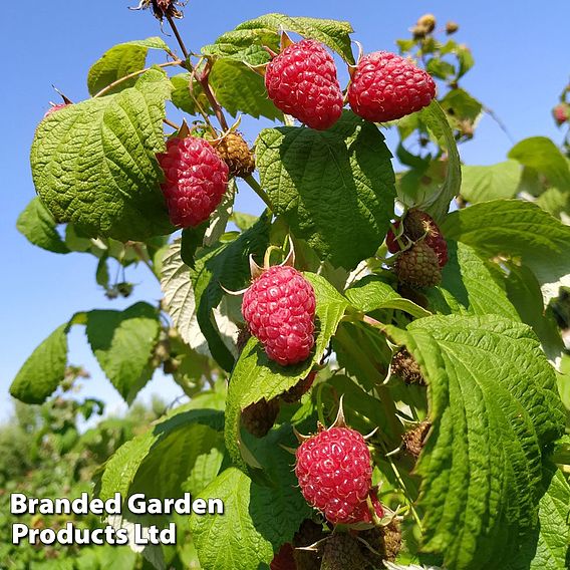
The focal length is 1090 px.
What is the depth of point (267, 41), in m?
0.320
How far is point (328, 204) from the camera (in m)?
0.299
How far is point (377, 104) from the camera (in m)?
0.297
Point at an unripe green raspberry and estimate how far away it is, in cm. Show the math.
Pixel: (418, 266)
Opposite edges: (397, 257), (441, 277)
Apparent size = sqrt((441 - 397)**2 + (277 - 257)**2) = 48 px
Actual size ~ 1.4 cm
Depth = focal length * actual size / apparent size = 1090 * 1.4 / 48 = 31.8 cm
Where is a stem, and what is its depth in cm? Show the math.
Pixel: (133, 75)
Opposite edges: (93, 95), (179, 59)
Apparent size = sqrt((179 - 93)**2 + (95 - 59)**2) = 93 px
Actual size ~ 2.7 cm
Depth = focal length * actual size / apparent size = 1090 * 2.7 / 93 = 31.6 cm
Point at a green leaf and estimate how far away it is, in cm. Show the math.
Pixel: (481, 434)
Opposite edges: (479, 568), (483, 317)
Apparent size = sqrt((483 - 479)**2 + (568 - 317)**2) = 251 px
Actual size ~ 6.0 cm
Depth = focal length * actual size / apparent size = 1090 * 6.0 / 251 = 26.1 cm
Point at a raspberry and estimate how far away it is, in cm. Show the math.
Pixel: (281, 313)
Opposite edges: (273, 266), (291, 363)
Apparent size = sqrt((291 - 273)**2 + (363 - 266)**2) = 99 px
Actual size ~ 2.5 cm
Depth = focal length * actual size / apparent size = 1090 * 2.5 / 99 = 27.5 cm
